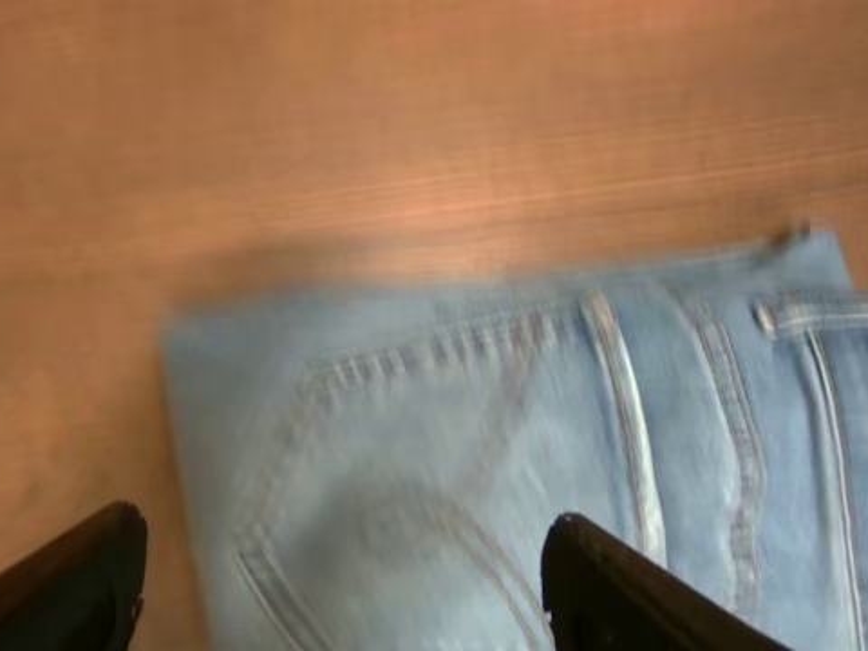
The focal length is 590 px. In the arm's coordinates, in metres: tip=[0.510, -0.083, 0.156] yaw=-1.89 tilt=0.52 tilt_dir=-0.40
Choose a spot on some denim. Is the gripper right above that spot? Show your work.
Denim: pixel (679, 396)
Spot straight below the gripper: (326, 427)
Offset right in the image ≈ 0.158 m
Offset up in the image ≈ 0.014 m
Image right, in the arm's axes = (cos(yaw), sin(yaw)) = (cos(-1.89), sin(-1.89)) = (-0.314, -0.949)
Image up, in the arm's axes = (-sin(yaw), cos(yaw)) = (0.949, -0.314)
Move = offset right · image right + offset up · image up = 0.158 · (-0.314, -0.949) + 0.014 · (0.949, -0.314) = (-0.036, -0.154) m
New position = tip + move = (0.510, -0.083) + (-0.036, -0.154) = (0.474, -0.237) m
Distance to move = √((-0.036)² + (-0.154)²) = 0.158 m
Lined up (within 0.02 m)? 0.158 ≥ 0.02, so no
